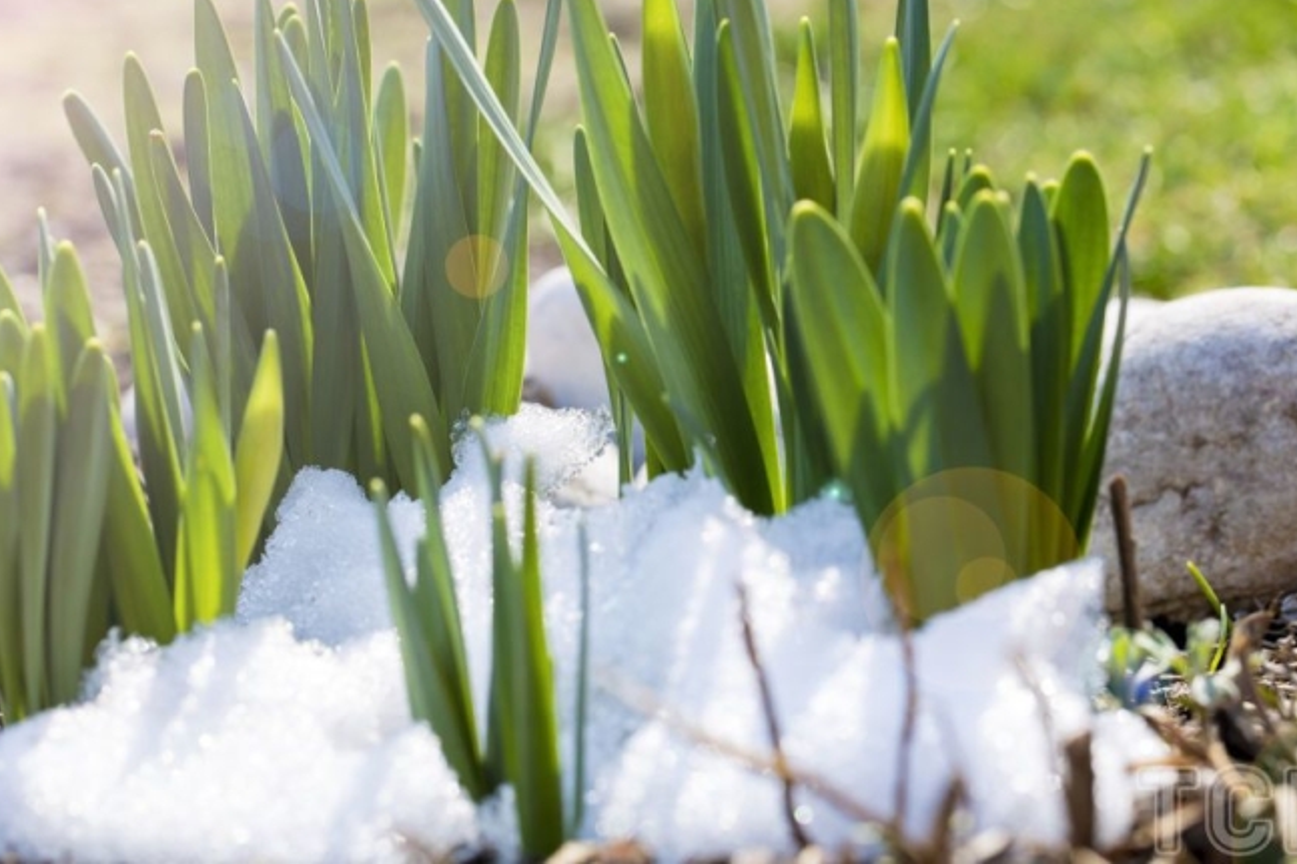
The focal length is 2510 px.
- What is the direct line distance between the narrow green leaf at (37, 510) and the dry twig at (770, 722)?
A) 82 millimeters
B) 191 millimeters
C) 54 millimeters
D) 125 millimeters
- B) 191 millimeters
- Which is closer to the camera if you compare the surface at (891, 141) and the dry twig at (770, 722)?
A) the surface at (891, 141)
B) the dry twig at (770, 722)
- B) the dry twig at (770, 722)
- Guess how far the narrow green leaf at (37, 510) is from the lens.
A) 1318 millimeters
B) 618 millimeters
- B) 618 millimeters
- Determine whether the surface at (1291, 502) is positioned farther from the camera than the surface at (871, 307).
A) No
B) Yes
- B) Yes
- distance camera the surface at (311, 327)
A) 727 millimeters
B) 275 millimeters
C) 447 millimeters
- A) 727 millimeters
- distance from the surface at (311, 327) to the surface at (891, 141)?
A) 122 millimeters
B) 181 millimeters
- B) 181 millimeters
